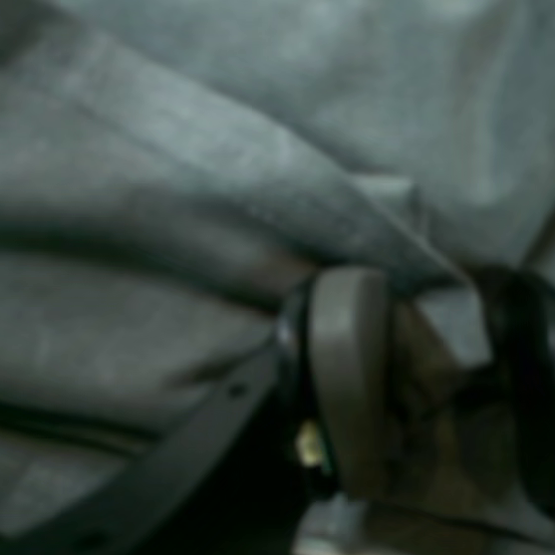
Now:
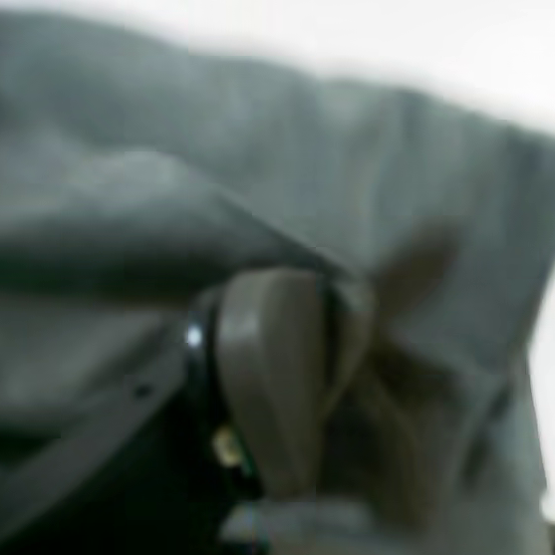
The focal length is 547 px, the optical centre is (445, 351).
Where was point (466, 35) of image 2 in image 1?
out of view
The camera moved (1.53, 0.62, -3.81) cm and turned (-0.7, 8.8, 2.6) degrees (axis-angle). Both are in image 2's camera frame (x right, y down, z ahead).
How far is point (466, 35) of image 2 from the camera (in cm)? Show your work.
Match in image 1: out of view, so can't triangulate
Depth by eye ≈ 13.8 cm
